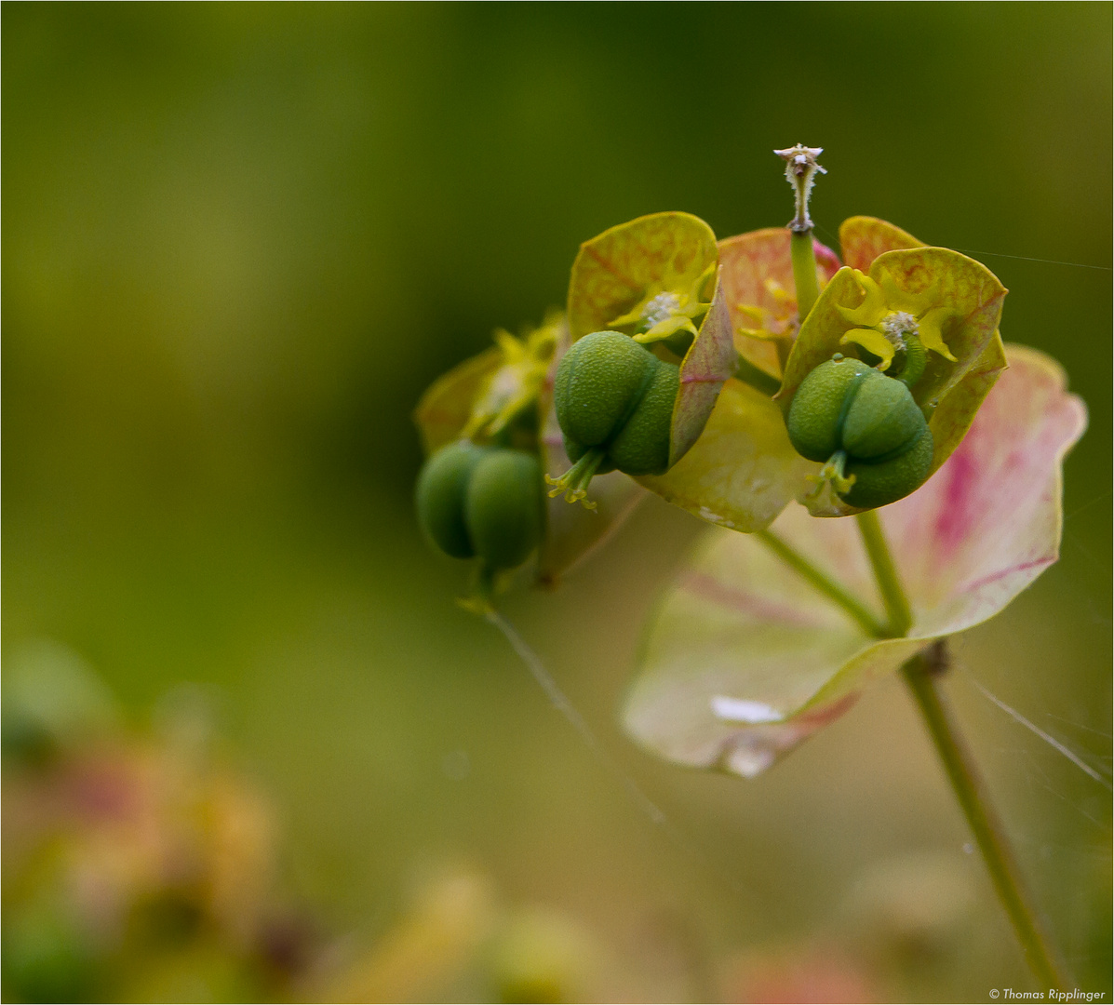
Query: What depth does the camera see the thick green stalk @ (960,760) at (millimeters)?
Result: 62
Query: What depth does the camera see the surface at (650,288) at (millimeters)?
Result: 59
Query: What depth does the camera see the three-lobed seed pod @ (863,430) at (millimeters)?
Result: 53
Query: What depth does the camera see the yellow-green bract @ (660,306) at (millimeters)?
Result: 58
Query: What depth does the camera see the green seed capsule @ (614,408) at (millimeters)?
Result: 55
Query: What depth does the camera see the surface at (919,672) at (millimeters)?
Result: 63
